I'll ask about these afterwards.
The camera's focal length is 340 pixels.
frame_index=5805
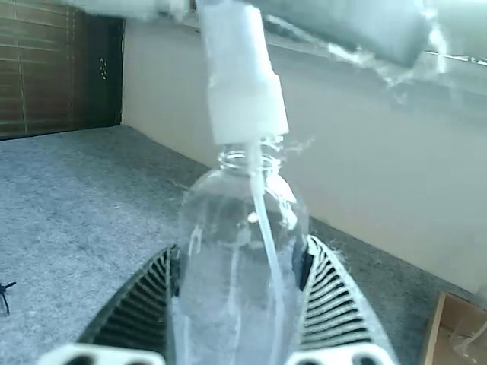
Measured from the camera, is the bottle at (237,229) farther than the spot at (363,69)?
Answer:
no
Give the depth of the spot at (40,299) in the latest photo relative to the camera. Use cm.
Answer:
Estimated at 31.6 cm.
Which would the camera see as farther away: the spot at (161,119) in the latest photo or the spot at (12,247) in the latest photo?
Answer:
The spot at (161,119) in the latest photo is further.
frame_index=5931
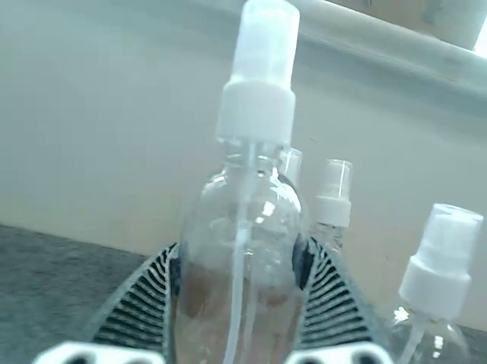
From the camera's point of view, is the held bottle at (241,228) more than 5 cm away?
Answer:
yes
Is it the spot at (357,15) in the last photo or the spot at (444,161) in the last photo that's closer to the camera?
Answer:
The spot at (357,15) in the last photo, I think.
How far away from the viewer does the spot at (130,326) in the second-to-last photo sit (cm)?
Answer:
8.6 cm or so.
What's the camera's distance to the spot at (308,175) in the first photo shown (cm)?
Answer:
55.1 cm from the camera.
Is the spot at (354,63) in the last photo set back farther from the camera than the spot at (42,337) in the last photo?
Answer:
yes
